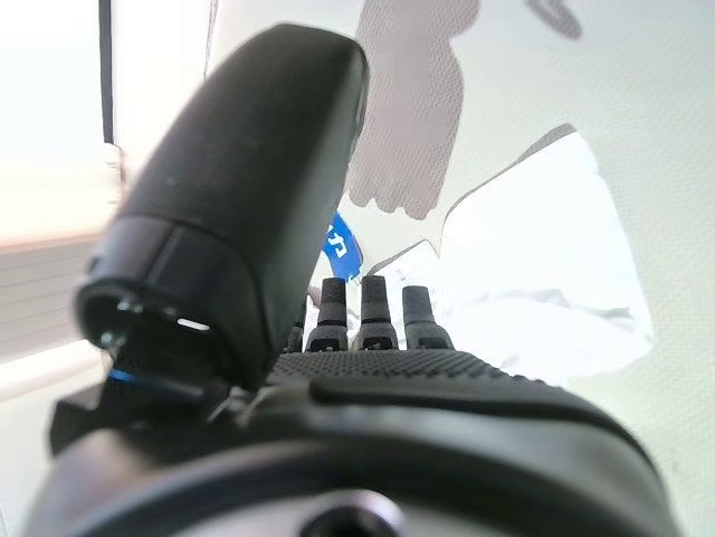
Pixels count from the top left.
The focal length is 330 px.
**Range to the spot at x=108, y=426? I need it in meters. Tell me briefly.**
0.055 meters from the camera.

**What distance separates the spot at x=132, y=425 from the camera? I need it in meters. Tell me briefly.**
It's about 0.055 meters away.

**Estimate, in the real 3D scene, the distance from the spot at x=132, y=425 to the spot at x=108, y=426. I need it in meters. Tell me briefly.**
About 0.004 meters apart.

